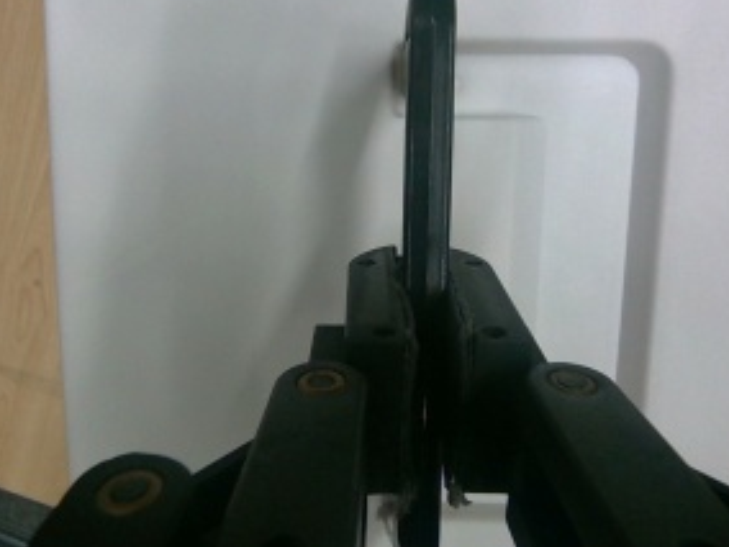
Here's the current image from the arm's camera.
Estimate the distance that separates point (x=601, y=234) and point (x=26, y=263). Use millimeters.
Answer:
The distance is about 332 mm.
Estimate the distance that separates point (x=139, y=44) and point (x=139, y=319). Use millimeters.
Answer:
The distance is about 68 mm.
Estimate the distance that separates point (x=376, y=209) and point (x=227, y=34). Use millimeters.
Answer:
The distance is about 52 mm.
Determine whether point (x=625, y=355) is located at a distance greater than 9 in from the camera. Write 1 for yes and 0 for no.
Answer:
0
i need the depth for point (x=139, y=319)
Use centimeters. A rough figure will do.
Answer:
It's roughly 15 cm from the lens.
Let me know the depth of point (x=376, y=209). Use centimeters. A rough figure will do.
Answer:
I'd say 14 cm.
